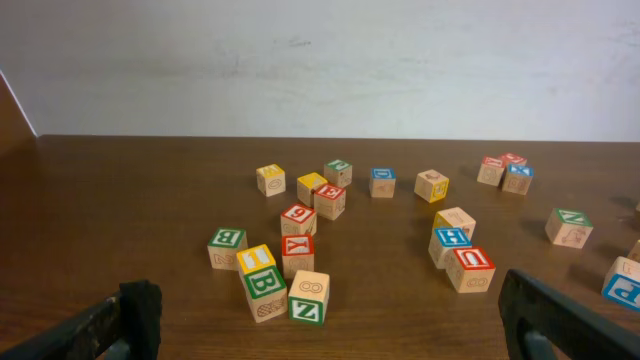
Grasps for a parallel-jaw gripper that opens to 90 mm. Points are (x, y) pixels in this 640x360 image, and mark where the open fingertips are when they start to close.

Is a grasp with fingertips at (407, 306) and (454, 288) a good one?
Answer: No

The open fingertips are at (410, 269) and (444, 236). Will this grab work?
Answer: No

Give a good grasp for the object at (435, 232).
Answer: [[418, 257], [492, 266]]

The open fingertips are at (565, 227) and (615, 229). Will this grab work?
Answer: No

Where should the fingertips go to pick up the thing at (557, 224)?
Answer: [[538, 230], [590, 237]]

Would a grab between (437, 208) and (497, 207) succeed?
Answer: No

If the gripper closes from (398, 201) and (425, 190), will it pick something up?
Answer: No

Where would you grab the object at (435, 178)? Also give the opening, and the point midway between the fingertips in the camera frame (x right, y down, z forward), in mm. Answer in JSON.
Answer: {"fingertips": [[405, 195], [461, 193]], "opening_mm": 79, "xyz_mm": [153, 19, 441]}

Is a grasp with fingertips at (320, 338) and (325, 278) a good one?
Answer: Yes

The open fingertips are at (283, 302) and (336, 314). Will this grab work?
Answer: No

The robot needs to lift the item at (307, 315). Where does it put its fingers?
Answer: [[311, 341], [332, 277]]

